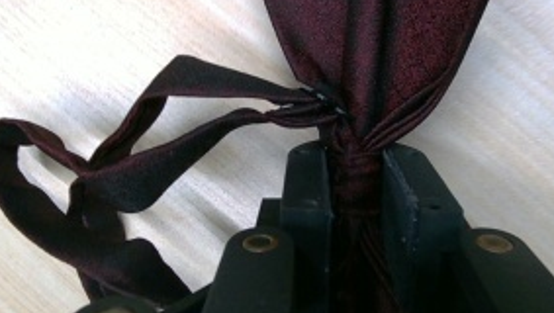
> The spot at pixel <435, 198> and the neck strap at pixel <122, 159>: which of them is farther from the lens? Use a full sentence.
Comparing the spot at pixel <435, 198> with the neck strap at pixel <122, 159>, the object at greater depth is the neck strap at pixel <122, 159>.
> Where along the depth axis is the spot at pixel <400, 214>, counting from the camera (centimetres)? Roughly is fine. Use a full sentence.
From where the picture was taken, the spot at pixel <400, 214> is about 8cm away.
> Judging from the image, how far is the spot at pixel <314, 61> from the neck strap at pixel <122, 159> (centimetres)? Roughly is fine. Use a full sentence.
Going straight from the spot at pixel <314, 61> to the neck strap at pixel <122, 159> covers 5cm.
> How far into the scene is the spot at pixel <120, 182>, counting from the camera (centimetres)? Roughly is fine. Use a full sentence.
The depth of the spot at pixel <120, 182> is 11cm.
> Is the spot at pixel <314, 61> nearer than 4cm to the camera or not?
No
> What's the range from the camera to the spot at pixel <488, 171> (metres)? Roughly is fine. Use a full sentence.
From the lens, the spot at pixel <488, 171> is about 0.11m away.
